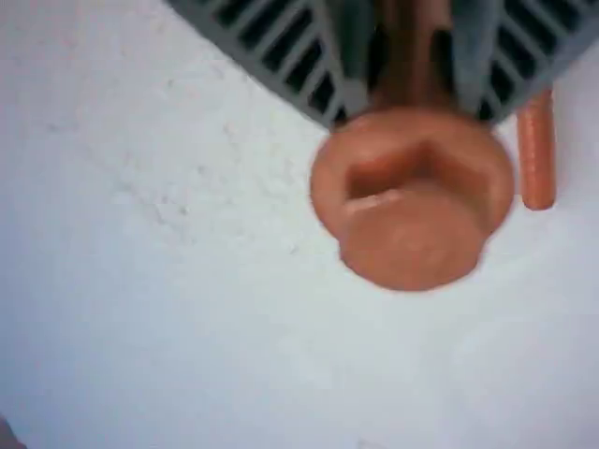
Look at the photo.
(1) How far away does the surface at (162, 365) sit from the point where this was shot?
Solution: 0.215 meters.
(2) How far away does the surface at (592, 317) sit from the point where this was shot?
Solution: 0.281 meters.
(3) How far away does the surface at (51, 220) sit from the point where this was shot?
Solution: 0.220 meters.
